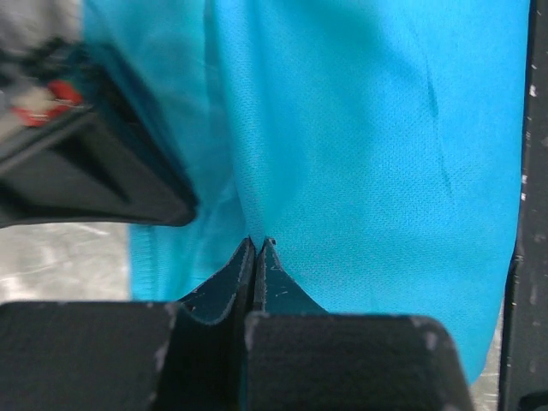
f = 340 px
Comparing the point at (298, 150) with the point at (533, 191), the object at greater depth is the point at (533, 191).
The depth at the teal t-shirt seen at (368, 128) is 0.177m.
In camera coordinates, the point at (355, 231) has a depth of 0.184m.
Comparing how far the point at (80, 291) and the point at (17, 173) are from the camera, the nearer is the point at (17, 173).
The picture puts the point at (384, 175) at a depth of 0.180m.
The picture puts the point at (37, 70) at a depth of 0.115m.
